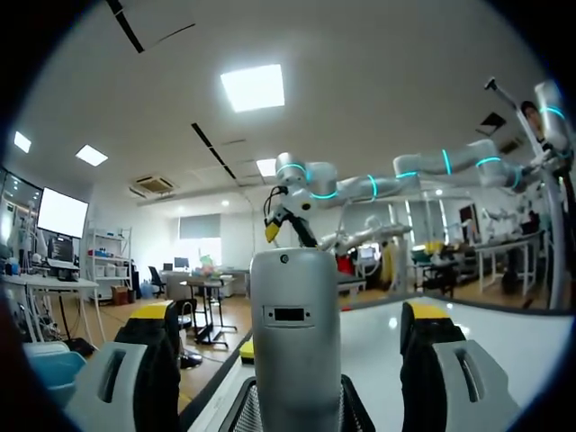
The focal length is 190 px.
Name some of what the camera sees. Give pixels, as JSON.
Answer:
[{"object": "upright grey cylindrical probe", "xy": [296, 346]}]

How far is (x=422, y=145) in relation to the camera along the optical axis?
2586 millimetres

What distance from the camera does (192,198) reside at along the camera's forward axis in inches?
158.09

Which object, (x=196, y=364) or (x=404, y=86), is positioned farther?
(x=404, y=86)

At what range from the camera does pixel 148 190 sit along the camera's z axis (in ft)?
11.292

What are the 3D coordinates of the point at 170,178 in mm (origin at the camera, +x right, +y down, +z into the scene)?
(-2445, -880, 3190)

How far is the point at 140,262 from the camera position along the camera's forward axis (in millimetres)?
3821

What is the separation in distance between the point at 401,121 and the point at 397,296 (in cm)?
250.0

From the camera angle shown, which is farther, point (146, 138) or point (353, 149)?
point (353, 149)

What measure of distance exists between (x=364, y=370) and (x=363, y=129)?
2815 mm

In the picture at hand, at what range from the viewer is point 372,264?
4.655m

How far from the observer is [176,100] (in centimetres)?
148.8

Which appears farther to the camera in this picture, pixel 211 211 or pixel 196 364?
pixel 211 211

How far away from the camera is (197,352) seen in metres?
1.470

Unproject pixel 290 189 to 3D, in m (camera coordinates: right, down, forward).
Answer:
(-0.006, -0.087, 0.497)

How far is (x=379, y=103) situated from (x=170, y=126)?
8.678ft

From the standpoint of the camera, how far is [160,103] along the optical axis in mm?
1434

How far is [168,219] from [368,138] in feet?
18.952
